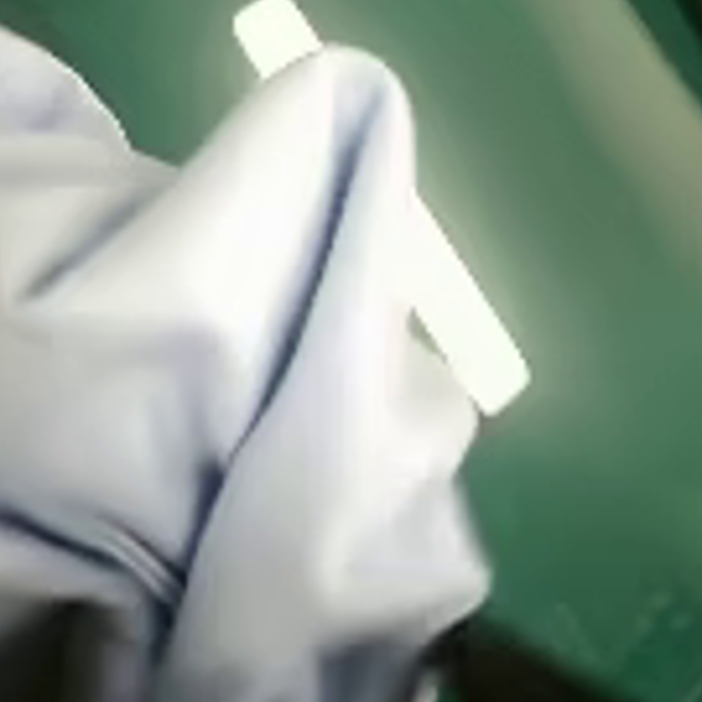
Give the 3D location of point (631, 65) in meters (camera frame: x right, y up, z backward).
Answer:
(0.119, 0.122, -0.550)

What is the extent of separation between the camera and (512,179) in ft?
1.697

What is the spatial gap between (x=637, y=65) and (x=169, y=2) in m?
0.214

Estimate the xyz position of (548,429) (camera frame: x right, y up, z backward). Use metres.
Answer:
(0.081, -0.032, -0.523)

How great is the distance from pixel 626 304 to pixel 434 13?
0.484 feet

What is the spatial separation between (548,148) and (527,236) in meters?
0.039

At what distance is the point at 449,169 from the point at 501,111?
37mm

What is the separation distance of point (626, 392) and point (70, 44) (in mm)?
273

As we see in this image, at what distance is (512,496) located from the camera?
0.513m

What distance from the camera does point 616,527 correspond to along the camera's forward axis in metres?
0.540

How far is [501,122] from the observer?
0.517 m

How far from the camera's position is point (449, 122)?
504 millimetres

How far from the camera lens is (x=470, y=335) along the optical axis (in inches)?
19.79

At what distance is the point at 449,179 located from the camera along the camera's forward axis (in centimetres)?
50.2

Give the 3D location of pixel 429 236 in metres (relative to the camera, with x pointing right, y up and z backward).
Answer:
(0.030, 0.045, -0.498)

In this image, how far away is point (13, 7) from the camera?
419mm

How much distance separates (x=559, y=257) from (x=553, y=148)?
1.78 inches

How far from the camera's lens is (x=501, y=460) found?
51.1 centimetres
